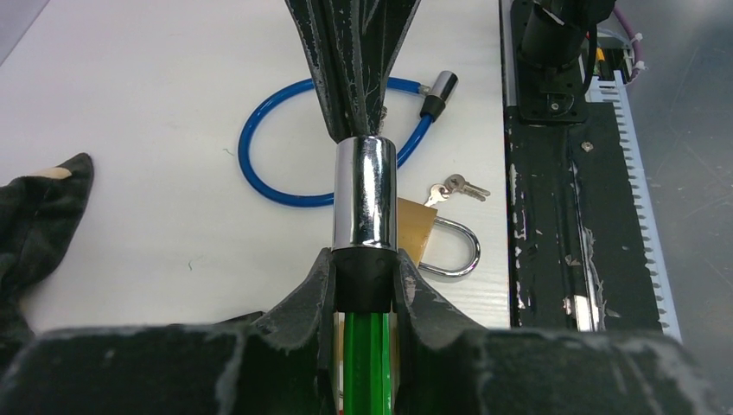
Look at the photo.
How far is pixel (92, 148) from me, looking through this camera (cm)? Roughly is fine.
Answer: 45
How far is pixel (665, 274) from me, looking through this camera (cm)? Roughly is fine.
Answer: 32
How far is pixel (603, 109) from me, looking through this camera (cm)? Roughly is fine.
Answer: 40
How far is pixel (162, 190) from me, looking through this camera (cm)? Roughly is fine.
Answer: 41
How far is pixel (55, 258) from me, looking through this camera (cm)? Roughly is fine.
Answer: 38
